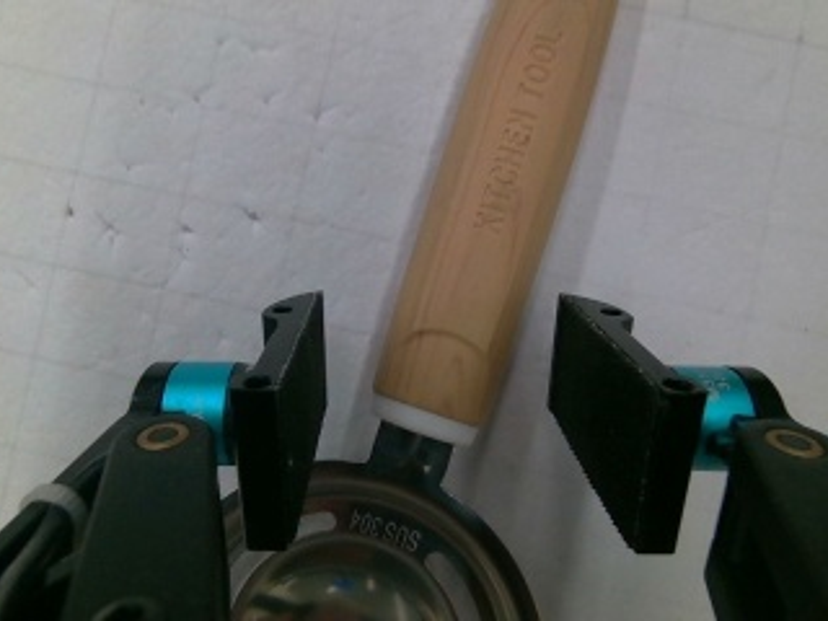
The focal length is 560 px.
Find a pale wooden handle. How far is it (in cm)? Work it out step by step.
Location: (498, 205)
Opposite edges: (432, 189), (548, 226)
Size in pixels = √((548 − 432)² + (226 − 189)²) = 122 px
Actual size ≈ 2.2 cm
Depth = focal length × actual size ÷ size in pixels = 560 × 2.2 ÷ 122 = 10.1 cm
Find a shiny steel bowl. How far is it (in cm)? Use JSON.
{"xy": [368, 583], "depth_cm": 10.6}
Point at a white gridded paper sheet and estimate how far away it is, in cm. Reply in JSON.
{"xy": [71, 195], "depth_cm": 11.8}
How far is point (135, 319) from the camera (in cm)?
11.8
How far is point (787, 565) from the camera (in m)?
0.05
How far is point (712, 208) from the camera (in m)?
0.12
